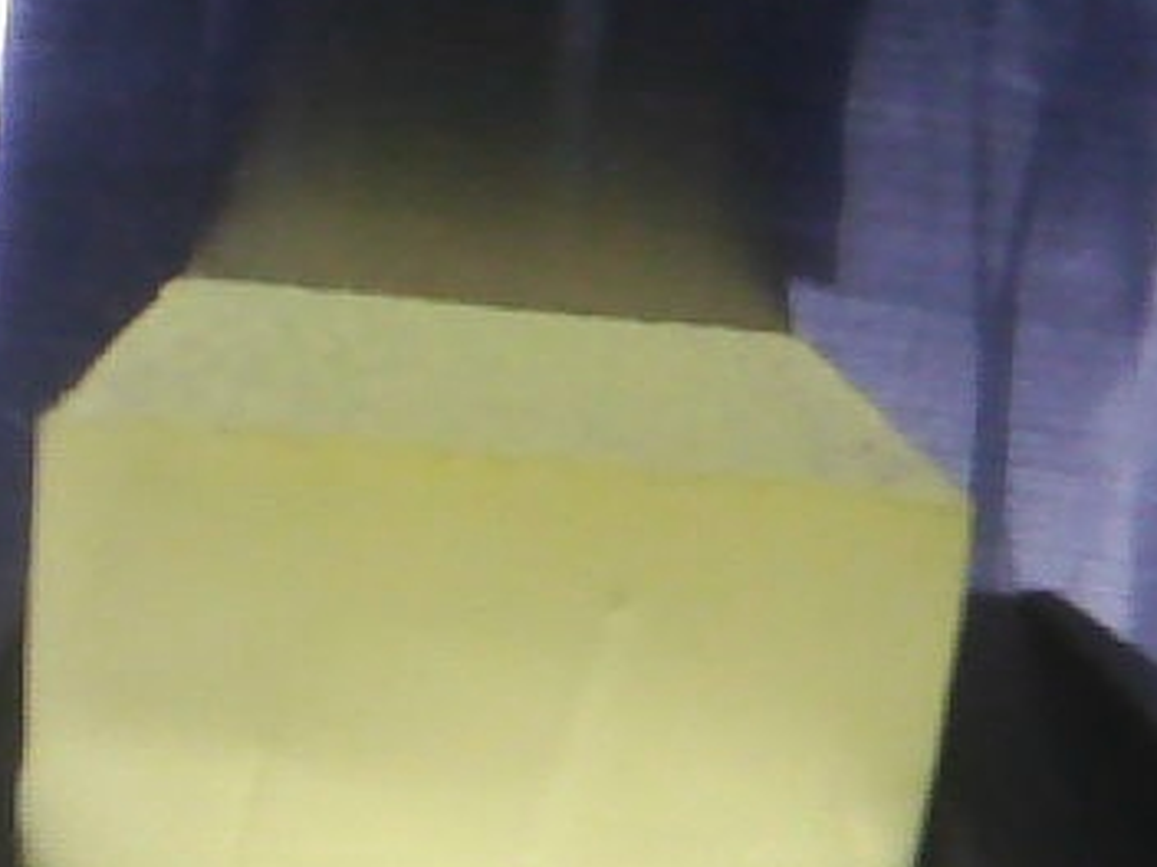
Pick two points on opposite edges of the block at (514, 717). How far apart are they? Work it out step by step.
Physical span ≈ 4.9 cm
Opposite edges: (28, 693), (938, 738)
Span in the image = sqrt((938 - 28)^2 + (738 - 693)^2) = 911 px
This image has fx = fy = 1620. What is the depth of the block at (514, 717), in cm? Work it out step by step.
Distance = focal length * physical span / span in the image = 1620 * 4.9 / 911 = 8.7 cm
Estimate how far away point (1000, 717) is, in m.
0.092
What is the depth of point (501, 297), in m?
0.149
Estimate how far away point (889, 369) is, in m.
0.149
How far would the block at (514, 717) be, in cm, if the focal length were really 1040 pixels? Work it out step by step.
Distance = focal length * physical span / span in the image = 1040 * 4.9 / 911 = 5.6 cm
